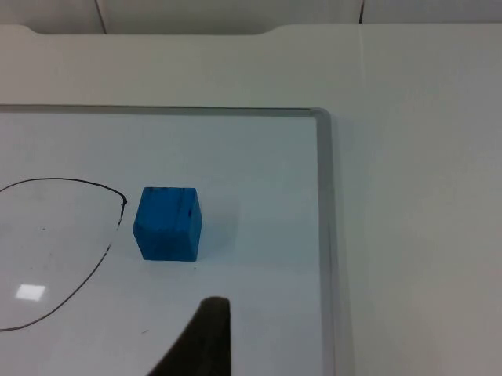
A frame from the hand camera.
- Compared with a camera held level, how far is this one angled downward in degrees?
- 48 deg.
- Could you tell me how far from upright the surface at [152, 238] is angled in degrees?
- 2 deg.
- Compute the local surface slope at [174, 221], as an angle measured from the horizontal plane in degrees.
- 4 deg.
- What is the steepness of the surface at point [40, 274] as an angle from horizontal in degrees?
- 0 deg.
